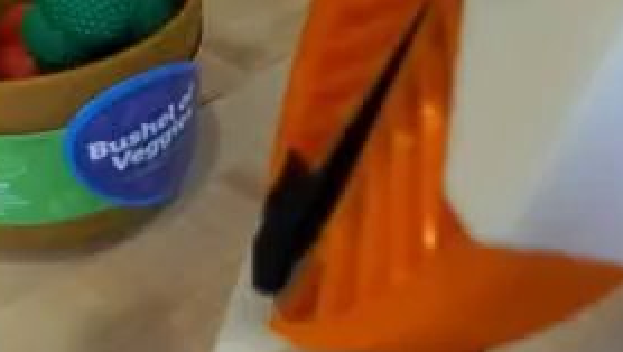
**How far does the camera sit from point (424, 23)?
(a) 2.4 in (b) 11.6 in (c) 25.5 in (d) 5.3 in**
d

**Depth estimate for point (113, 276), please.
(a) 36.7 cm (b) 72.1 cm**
a

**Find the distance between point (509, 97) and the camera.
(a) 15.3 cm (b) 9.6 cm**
b

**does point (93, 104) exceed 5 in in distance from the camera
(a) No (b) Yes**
b

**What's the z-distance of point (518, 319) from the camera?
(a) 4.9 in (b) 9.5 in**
a

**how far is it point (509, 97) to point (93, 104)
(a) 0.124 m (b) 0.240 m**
b

